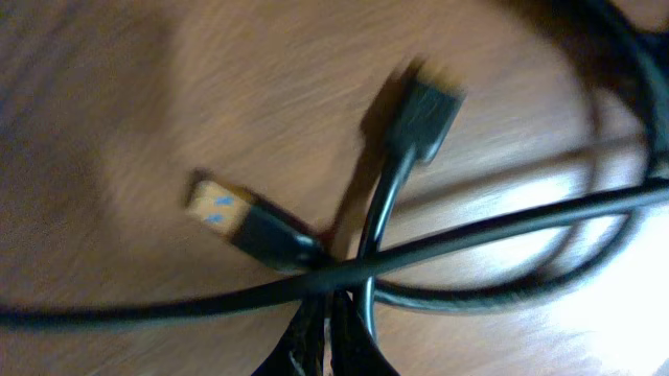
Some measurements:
- How far are you from the small connector at pixel [240, 215]? Measure from the fingertips.
Options: 0.9 centimeters | 1.9 centimeters | 0.5 centimeters | 3.7 centimeters
- 3.7 centimeters
